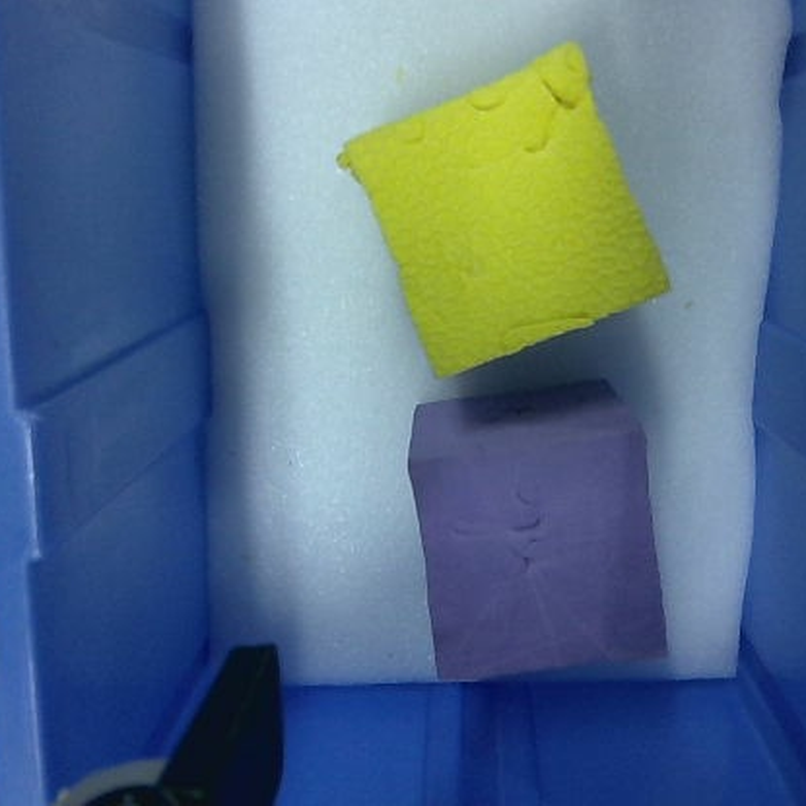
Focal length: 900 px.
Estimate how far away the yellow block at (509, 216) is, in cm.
20.7
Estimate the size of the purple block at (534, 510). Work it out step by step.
Real size ~ 7.5 cm
Opposite edges: (520, 395), (553, 667)
Apparent size = sqrt((553 - 520)**2 + (667 - 395)**2) = 274 px
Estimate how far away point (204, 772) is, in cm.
10.9
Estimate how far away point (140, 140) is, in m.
0.23
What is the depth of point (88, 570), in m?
0.20
